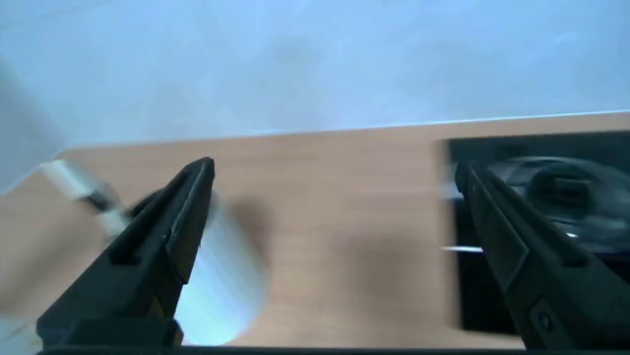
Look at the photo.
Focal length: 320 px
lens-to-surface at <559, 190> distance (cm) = 53.9
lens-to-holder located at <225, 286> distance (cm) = 42.5
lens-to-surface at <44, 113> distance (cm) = 104.1
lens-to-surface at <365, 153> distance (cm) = 74.6
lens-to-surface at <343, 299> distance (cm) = 47.9
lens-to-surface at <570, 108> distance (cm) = 67.1
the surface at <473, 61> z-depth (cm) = 64.8
